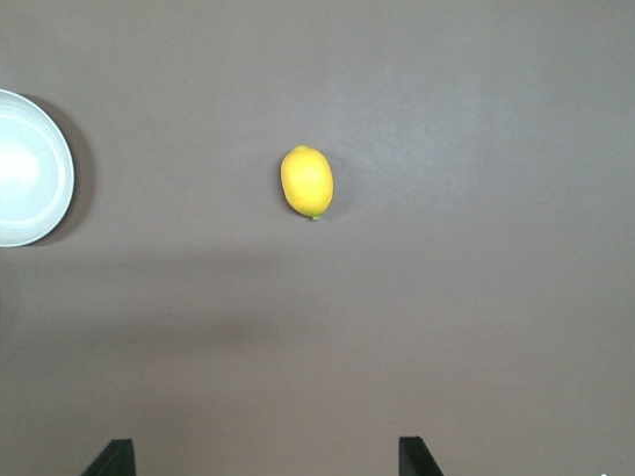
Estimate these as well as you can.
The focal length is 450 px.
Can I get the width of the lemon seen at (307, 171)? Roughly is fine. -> 6 centimeters
